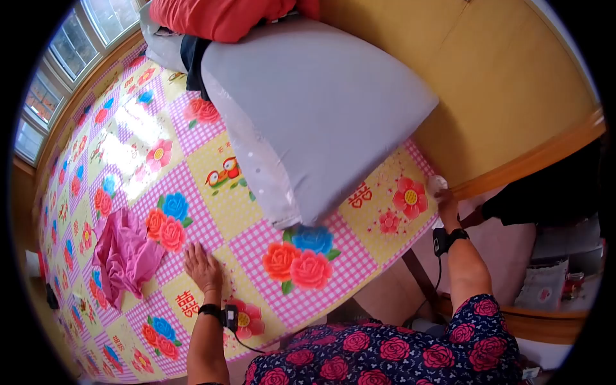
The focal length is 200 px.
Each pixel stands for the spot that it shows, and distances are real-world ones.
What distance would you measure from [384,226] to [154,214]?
72.2cm

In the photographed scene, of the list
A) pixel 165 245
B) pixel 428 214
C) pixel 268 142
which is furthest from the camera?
pixel 428 214

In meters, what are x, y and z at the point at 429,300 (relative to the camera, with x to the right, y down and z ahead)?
(0.937, 0.867, 1.208)

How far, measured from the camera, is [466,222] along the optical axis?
1.210 meters

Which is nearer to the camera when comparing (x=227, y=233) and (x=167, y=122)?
(x=227, y=233)

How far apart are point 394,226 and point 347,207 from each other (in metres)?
0.154

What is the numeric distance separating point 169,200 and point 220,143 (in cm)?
24.9

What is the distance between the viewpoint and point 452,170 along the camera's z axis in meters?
0.514

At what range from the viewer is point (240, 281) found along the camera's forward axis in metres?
0.466

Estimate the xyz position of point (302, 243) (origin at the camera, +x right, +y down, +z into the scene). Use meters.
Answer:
(-0.026, 0.134, 0.510)

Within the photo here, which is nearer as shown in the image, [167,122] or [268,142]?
[268,142]

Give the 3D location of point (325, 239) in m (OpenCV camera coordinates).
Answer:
(0.034, 0.125, 0.515)

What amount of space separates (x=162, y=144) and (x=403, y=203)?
84.1 cm

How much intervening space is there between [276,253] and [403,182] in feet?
1.416

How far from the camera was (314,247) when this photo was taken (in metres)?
0.508

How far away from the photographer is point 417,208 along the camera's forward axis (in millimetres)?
556

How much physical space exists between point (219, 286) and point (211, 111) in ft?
1.868

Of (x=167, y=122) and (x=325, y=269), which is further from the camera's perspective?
(x=167, y=122)

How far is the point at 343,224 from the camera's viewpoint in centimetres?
52.8

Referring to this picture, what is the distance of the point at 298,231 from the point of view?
516 mm

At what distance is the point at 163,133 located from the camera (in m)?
0.553

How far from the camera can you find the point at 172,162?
535 millimetres

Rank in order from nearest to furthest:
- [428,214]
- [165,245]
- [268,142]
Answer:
[268,142] < [165,245] < [428,214]
